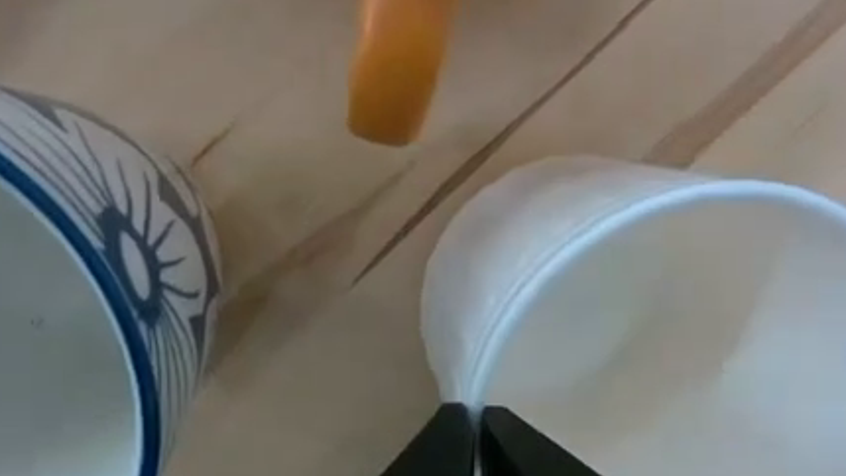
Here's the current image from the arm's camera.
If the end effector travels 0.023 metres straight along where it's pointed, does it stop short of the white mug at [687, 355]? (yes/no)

yes

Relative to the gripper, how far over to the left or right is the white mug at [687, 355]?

61 millimetres right

